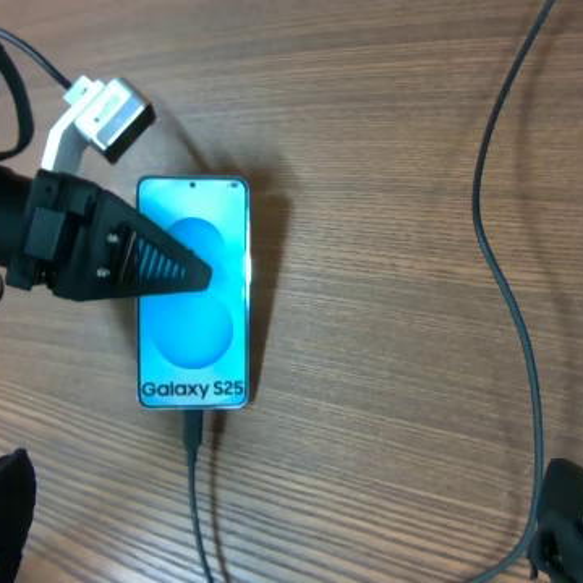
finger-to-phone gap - 23.4cm
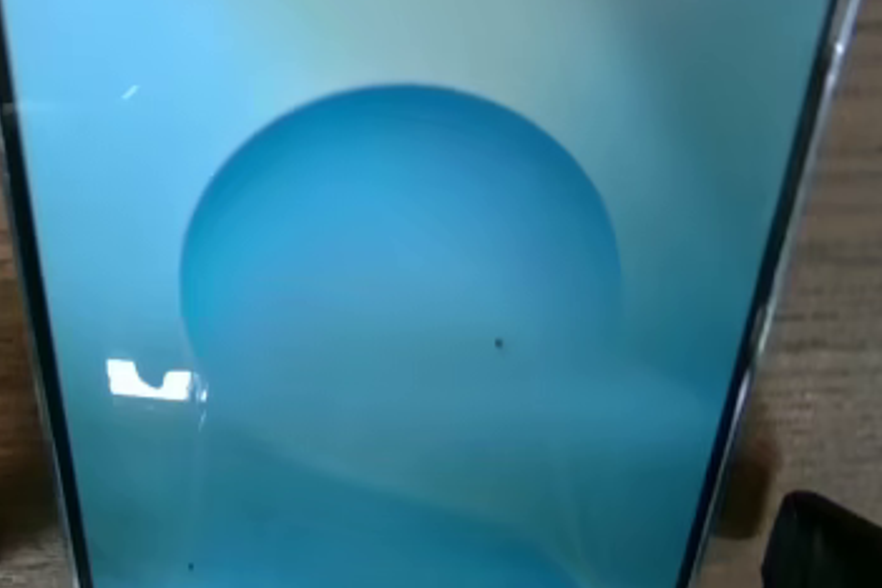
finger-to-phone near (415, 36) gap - 5.8cm
